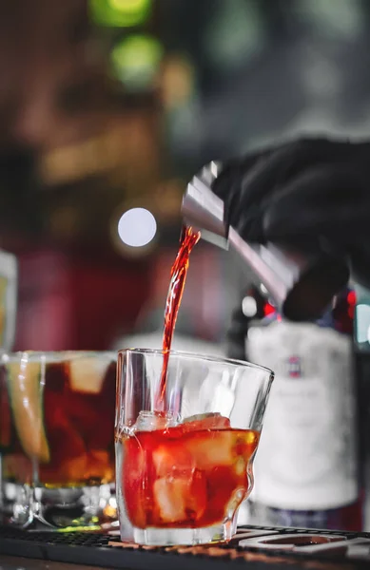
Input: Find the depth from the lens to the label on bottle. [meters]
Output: roughly 0.768 meters
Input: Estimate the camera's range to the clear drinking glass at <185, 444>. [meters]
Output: roughly 0.605 meters
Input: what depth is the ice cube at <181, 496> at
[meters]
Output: roughly 0.601 meters
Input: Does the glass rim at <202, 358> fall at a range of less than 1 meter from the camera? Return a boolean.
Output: true
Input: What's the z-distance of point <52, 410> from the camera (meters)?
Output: roughly 0.701 meters
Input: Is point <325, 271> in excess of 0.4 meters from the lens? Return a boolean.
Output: true
